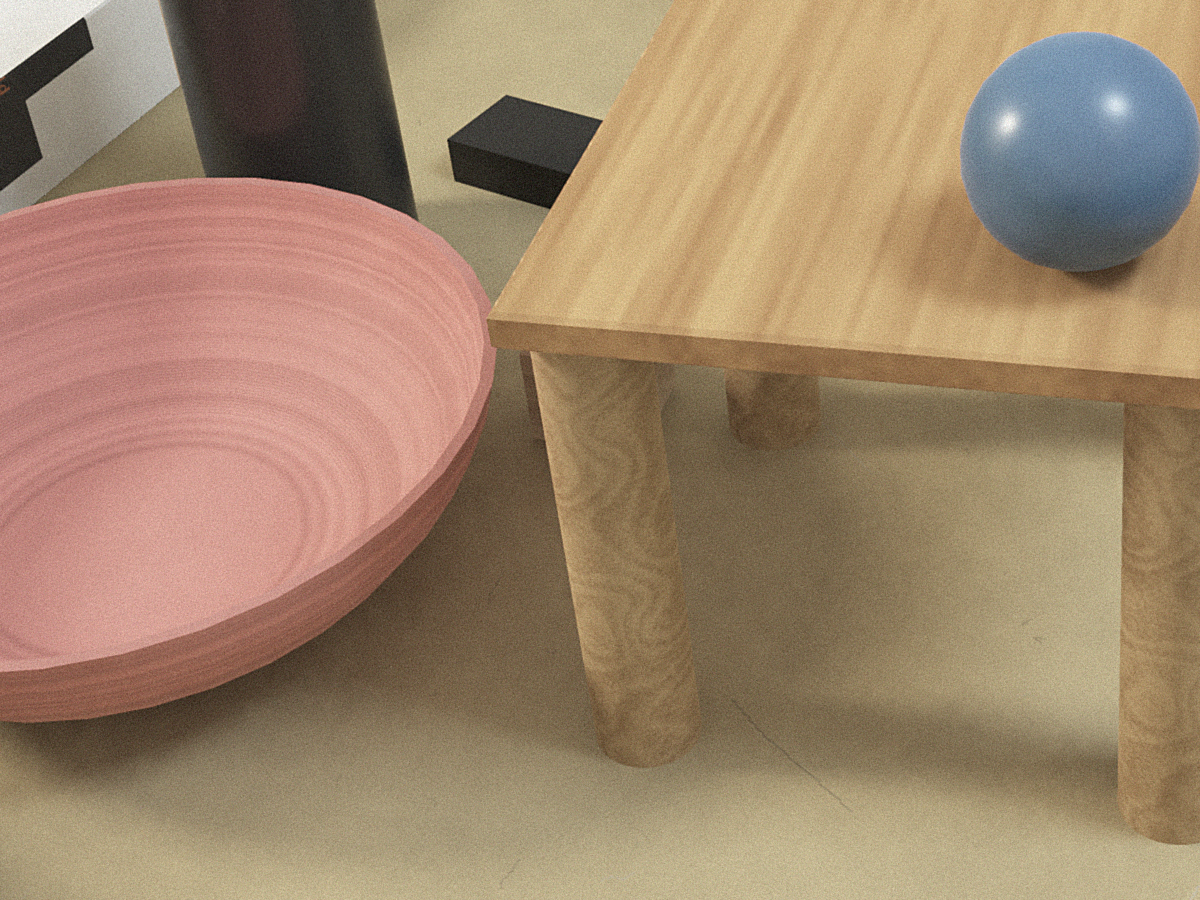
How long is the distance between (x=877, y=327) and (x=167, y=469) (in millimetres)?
234

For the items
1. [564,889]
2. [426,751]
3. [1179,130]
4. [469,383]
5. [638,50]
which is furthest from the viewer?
[638,50]

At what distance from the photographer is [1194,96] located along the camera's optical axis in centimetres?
44.6

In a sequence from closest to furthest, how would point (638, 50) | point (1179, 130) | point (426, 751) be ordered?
point (1179, 130) < point (426, 751) < point (638, 50)

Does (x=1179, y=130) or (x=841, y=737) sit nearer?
(x=1179, y=130)

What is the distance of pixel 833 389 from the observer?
57.6 cm

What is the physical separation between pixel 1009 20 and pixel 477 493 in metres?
0.169

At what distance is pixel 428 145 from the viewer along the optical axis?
2.274 feet

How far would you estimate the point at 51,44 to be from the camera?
685 mm

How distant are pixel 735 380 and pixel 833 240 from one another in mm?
132

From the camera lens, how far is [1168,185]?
0.384 metres

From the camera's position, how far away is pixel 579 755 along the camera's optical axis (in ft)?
1.602

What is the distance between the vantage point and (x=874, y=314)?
40.3 cm

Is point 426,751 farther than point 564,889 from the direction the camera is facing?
Yes

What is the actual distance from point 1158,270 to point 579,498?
0.371 feet

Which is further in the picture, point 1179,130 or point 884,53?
point 884,53

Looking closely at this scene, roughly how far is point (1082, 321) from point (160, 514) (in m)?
0.252

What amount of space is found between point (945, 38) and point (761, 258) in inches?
3.28

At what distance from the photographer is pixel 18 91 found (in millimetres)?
677

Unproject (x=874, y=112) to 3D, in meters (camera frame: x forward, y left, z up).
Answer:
(0.456, -0.053, 0.065)

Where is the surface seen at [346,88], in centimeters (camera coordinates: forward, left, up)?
(59.8, 6.4, 9.1)

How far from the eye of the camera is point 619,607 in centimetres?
45.7

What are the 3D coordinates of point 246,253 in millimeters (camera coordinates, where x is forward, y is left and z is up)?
(596, 89, 49)
